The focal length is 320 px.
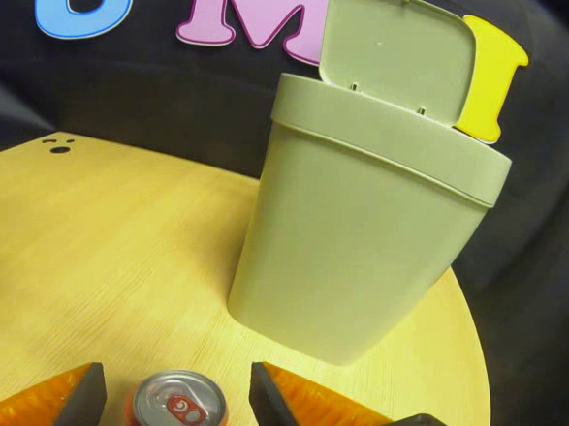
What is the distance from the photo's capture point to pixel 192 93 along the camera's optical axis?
0.584 m

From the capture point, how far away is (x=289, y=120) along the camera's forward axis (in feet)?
0.760

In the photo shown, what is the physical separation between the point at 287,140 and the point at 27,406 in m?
0.248

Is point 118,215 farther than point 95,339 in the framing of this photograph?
Yes

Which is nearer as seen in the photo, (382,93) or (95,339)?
(95,339)

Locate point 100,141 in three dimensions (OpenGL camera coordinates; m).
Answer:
(-0.454, 0.222, -0.681)

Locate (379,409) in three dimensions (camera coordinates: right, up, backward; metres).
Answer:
(0.132, -0.236, -0.275)

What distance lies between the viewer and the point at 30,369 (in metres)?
0.177

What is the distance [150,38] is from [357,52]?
1.365 ft

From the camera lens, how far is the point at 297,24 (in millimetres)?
468

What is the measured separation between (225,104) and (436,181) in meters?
0.498

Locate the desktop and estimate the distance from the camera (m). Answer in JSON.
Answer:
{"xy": [22, 268], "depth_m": 0.275}

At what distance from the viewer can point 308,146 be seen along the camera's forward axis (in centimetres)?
23.3

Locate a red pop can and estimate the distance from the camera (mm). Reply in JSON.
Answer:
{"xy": [178, 409], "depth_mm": 138}

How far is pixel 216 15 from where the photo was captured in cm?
46.4

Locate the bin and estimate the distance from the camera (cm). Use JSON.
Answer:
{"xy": [357, 211], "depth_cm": 24.2}

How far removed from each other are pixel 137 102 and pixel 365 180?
0.589 metres

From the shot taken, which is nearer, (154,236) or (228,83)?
(154,236)

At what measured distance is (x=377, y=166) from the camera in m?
0.220

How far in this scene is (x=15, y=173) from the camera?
453 mm
